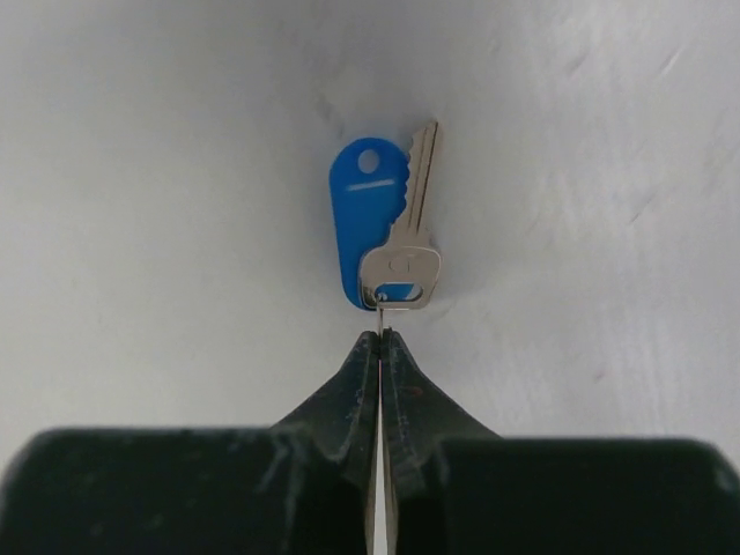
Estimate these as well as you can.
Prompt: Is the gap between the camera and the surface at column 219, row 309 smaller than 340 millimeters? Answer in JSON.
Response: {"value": true}

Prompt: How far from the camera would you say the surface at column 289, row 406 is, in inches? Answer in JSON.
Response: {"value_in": 7.4}

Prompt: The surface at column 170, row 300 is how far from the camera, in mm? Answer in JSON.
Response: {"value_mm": 169}

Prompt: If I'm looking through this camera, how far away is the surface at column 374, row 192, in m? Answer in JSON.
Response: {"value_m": 0.129}

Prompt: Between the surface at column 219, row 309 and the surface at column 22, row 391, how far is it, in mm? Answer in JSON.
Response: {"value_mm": 108}

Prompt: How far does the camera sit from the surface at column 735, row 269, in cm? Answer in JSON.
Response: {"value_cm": 13.2}

